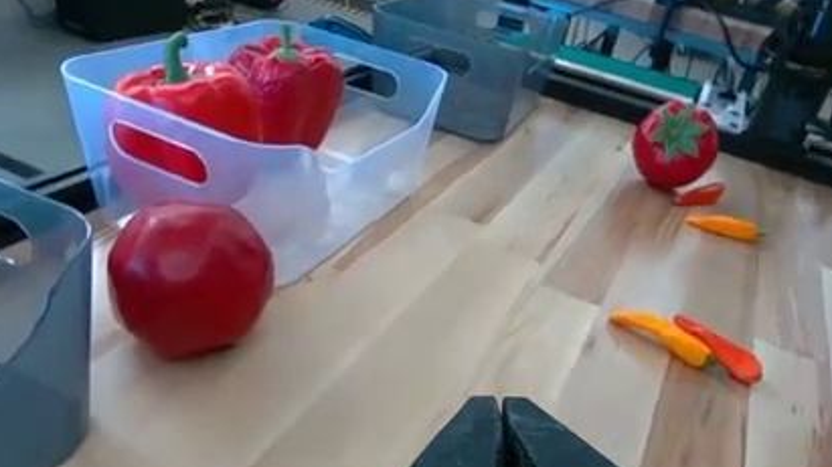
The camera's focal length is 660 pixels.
> Suppose a sheet of paper hides the photo's left half. Would most of the red pepper at (x=290, y=69) be hidden?
(1) yes
(2) no
(1) yes
> If an editor dragged the two together until they overlapped, respecting occlusion by depth, which of the red pepper at (x=290, y=69) or the tomato at (x=191, y=263) would stay fully visible?
(1) the red pepper
(2) the tomato
(2) the tomato
> With a gradient filter shading the lower part of the frame, which of the red pepper at (x=290, y=69) or the tomato at (x=191, y=263) receives heavier shading?
(1) the red pepper
(2) the tomato
(2) the tomato
